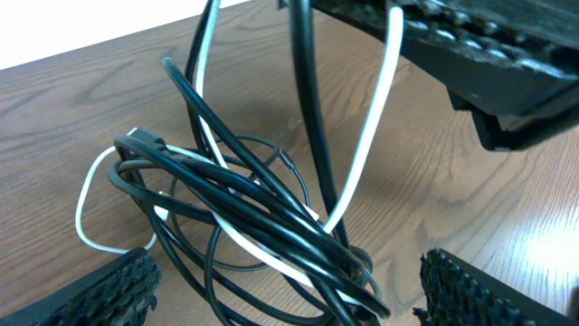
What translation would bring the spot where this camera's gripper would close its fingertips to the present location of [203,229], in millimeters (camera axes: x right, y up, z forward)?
(-98, -40, 232)

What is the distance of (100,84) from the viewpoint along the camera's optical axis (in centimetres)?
41.2

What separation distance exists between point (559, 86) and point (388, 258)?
32.5cm

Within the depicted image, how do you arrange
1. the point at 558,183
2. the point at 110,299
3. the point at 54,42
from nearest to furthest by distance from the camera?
the point at 110,299 < the point at 54,42 < the point at 558,183

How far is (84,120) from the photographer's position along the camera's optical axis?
0.37 metres

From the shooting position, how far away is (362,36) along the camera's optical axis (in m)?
0.63

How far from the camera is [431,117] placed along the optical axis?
524mm

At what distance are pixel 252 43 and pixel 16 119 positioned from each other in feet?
1.19

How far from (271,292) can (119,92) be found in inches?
13.34

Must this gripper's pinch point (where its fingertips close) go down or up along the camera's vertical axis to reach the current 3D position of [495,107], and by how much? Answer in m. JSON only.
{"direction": "up", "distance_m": 0.048}

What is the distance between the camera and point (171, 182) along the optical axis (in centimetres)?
35.1

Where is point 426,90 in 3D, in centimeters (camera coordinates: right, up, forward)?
(26.2, 14.3, 56.9)

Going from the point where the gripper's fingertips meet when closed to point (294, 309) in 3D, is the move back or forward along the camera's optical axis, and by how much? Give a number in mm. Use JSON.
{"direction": "forward", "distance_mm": 205}

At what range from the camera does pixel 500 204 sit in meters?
0.44

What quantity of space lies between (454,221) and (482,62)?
15.86 inches

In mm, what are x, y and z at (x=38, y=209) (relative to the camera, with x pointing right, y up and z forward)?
(-264, -48, 303)

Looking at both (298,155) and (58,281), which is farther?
(298,155)

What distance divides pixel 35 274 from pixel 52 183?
0.325 feet

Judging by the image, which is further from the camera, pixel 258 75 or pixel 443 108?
pixel 443 108

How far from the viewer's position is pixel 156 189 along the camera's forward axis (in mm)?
342

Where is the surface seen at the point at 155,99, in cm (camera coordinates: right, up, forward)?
(-19.5, 9.2, 41.8)

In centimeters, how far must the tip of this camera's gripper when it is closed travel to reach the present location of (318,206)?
28.1

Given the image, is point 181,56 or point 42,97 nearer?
point 42,97

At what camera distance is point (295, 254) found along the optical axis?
8.6 cm

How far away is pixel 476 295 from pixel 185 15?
60.5 cm

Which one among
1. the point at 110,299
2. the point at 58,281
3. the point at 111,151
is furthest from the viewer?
the point at 111,151

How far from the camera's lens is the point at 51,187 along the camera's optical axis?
12.52 inches
